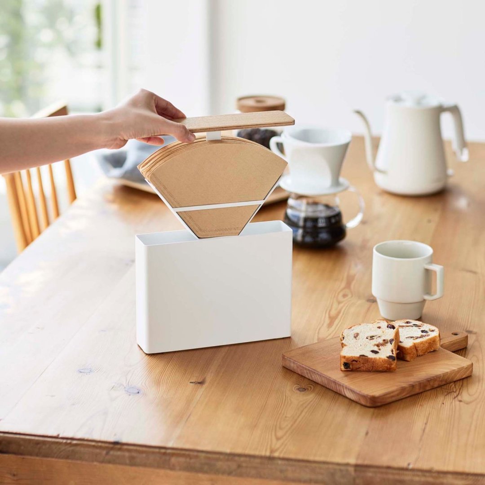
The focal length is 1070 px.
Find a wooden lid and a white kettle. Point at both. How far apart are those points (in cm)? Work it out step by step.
Wooden lid: pixel (236, 121), depth ~ 132.0 cm
White kettle: pixel (413, 145), depth ~ 190.4 cm
Offset across the image ~ 31.2 cm
Depth offset = 190.4 - 132.0 = 58.4 cm
Distance = sqrt(offset across the image**2 + depth offset**2) = sqrt(31.2**2 + 58.4**2) = 66.2 cm
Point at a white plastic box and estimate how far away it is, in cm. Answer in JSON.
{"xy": [213, 287], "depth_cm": 133.9}
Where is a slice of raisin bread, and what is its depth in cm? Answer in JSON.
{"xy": [369, 346], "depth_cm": 129.9}
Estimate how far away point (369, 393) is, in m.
1.231
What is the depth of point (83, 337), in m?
1.385
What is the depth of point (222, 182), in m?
1.313
